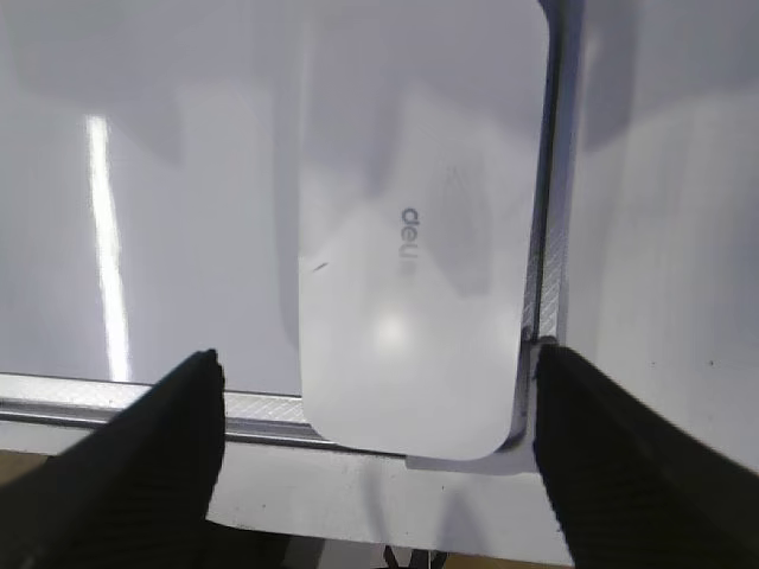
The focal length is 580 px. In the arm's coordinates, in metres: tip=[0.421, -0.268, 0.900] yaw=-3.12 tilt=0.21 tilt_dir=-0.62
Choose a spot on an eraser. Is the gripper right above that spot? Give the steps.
Eraser: at (415, 227)
Spot straight below the gripper: (399, 310)
Gap right in the image ≈ 0.004 m
Gap up in the image ≈ 0.024 m
Image right, in the arm's axes = (cos(yaw), sin(yaw)) = (cos(-3.12), sin(-3.12)) = (-1.000, -0.022)
Image up, in the arm's axes = (-sin(yaw), cos(yaw)) = (0.022, -1.000)
Move = gap right × image right + gap up × image up = 0.004 × (-1.000, -0.022) + 0.024 × (0.022, -1.000) = (-0.003, -0.024) m
New position = tip + move = (0.421, -0.268) + (-0.003, -0.024) = (0.418, -0.292) m
Distance to move = √((-0.003)² + (-0.024)²) = 0.024 m
Lined up (within 0.02 m)? 0.024 ≥ 0.02, so no
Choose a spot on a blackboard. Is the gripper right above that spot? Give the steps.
Blackboard: at (155, 178)
Spot straight below the gripper: (399, 310)
Gap right in the image ≈ -0.089 m
Gap up in the image ≈ 0.029 m
Image right, in the arm's axes = (cos(yaw), sin(yaw)) = (cos(-3.12), sin(-3.12)) = (-1.000, -0.022)
Image up, in the arm's axes = (-sin(yaw), cos(yaw)) = (0.022, -1.000)
Move = gap right × image right + gap up × image up = -0.089 × (-1.000, -0.022) + 0.029 × (0.022, -1.000) = (0.090, -0.027) m
New position = tip + move = (0.421, -0.268) + (0.090, -0.027) = (0.511, -0.295) m
Distance to move = √(0.090² + (-0.027)²) = 0.094 m
Lined up (within 0.02 m)? 0.094 ≥ 0.02, so no
